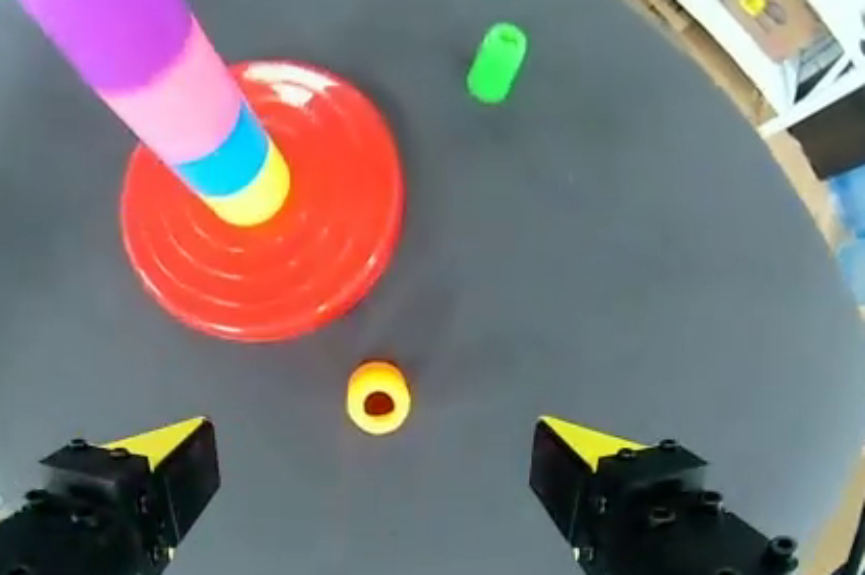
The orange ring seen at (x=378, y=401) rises 54 mm from the tabletop.
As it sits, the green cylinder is 50 mm tall.
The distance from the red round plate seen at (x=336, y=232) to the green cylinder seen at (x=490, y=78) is 134 mm.
